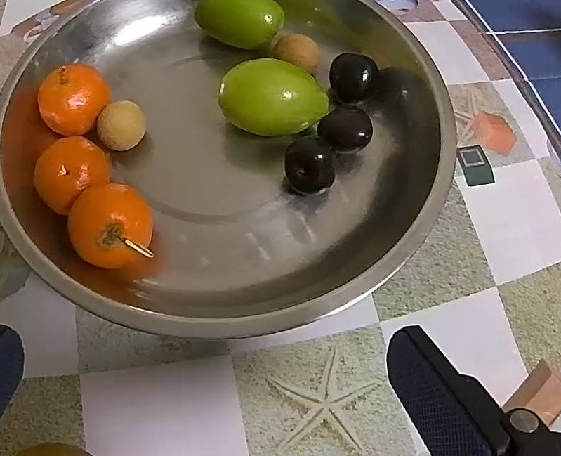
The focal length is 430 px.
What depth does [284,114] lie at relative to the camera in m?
0.199

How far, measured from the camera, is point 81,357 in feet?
0.550

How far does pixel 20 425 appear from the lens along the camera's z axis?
5.89 inches

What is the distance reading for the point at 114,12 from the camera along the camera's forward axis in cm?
23.2

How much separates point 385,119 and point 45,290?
0.641 ft

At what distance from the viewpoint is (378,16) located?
0.227m

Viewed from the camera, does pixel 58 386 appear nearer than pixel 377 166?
Yes

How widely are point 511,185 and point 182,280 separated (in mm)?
185

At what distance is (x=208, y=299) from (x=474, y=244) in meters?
0.134

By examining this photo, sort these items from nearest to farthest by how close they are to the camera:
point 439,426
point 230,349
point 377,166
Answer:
1. point 439,426
2. point 230,349
3. point 377,166

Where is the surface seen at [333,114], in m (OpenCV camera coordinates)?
(0.027, -0.055, 0.208)

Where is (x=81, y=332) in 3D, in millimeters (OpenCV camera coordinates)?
(-87, 48, 172)

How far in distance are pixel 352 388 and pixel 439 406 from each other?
9.2 centimetres

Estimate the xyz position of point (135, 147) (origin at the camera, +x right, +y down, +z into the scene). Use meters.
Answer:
(-0.076, -0.042, 0.214)

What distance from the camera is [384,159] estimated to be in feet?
0.714

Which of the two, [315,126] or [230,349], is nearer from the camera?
[230,349]

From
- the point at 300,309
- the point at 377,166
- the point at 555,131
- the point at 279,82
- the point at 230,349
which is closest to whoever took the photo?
the point at 300,309

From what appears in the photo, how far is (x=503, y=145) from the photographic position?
9.11 inches

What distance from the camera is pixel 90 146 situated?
0.183 meters

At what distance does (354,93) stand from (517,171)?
0.107 meters

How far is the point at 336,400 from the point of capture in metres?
0.169

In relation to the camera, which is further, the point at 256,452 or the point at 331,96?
the point at 331,96

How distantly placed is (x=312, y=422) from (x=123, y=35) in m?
0.243
